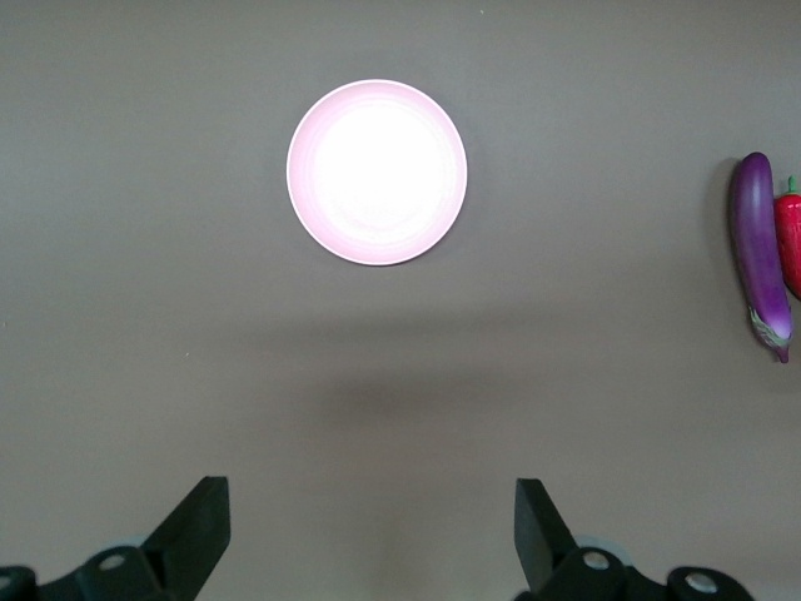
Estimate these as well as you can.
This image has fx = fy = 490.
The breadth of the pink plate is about 19.6 cm.
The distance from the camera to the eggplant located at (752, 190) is 52.2 cm.
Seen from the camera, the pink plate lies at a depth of 54.3 cm.
